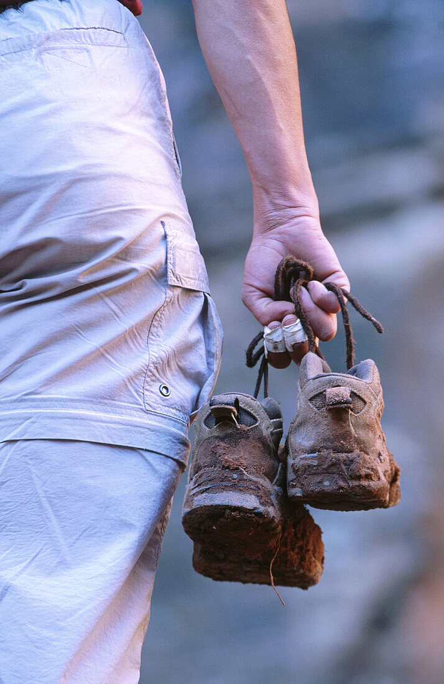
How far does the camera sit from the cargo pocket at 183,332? 1.150 m
